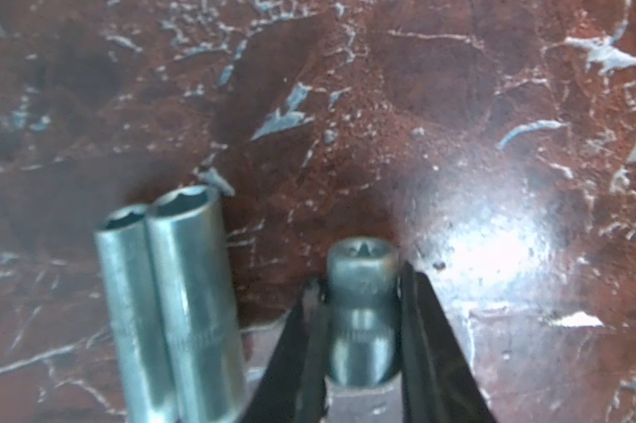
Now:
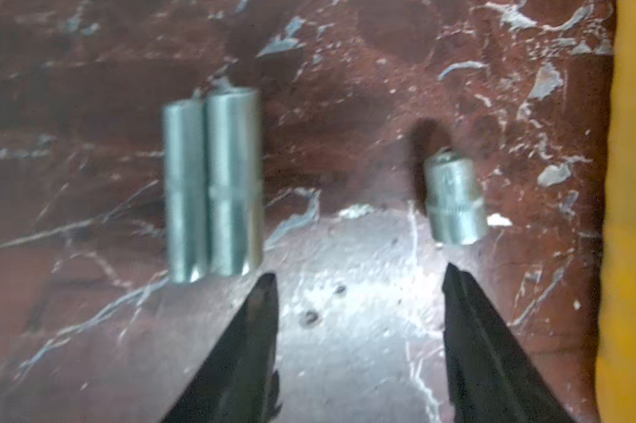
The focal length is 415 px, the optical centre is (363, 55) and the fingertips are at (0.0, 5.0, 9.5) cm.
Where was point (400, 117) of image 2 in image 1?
[447, 201]
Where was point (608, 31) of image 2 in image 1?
out of view
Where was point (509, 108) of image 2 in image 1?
[599, 178]
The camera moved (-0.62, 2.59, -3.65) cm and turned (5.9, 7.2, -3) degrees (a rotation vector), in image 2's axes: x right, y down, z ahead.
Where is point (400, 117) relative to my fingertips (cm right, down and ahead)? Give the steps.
Match in image 1: (447, 201)
Lens distortion: small
Corrected for the turn = (447, 201) rotated by (-5.9, -7.2, 3) degrees = (387, 251)
Shift in y = 251 - 117 = 134 px
Pixels from centre = 251 - 55 = 196 px
Depth = (focal length * move down - pixels from centre * move ahead) / shift = (415 * 2.59 - 196 * (-3.65)) / 134 = (1074.85 - (-715.4)) / 134 = 1790.25 / 134 = 13.4 cm
Right of the camera = (x - centre x) * depth / focal length = (400 - 363) * 13.4 / 415 = 1.2 cm
Down from the camera = (y - centre y) * depth / focal length = (117 - 55) * 13.4 / 415 = 2.0 cm
From the fingertips = (right, down, depth) - fingertips = (1.2, 2.0, 13.4) - (0.0, 5.0, 9.5) = (1.2, -3.0, 3.9) cm
Between the fingers? no
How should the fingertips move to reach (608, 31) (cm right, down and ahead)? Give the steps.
Match in image 1: out of view, so can't triangulate
Estimated depth ~ 15.2 cm
Right of the camera = (x - centre x) * depth / focal length = (608 - 363) * 15.2 / 415 = 9.0 cm
Down from the camera = (y - centre y) * depth / focal length = (31 - 55) * 15.2 / 415 = -0.9 cm
From the fingertips = (right, down, depth) - fingertips = (9.0, -0.9, 15.2) - (0.0, 5.0, 9.5) = (9.0, -5.9, 5.7) cm
Between the fingers? no
